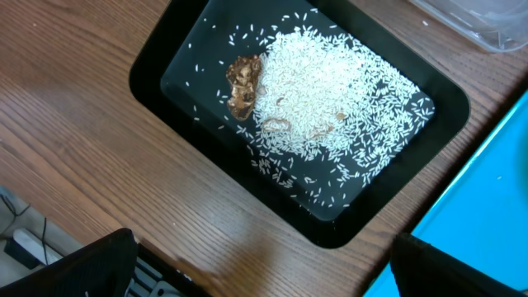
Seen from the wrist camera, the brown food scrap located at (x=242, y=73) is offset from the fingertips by 2 centimetres left.
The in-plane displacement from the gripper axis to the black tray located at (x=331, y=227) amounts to 7 centimetres right and 13 centimetres down.
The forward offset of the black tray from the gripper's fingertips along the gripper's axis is 15 centimetres.
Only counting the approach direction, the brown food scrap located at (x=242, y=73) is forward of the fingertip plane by 19 centimetres.
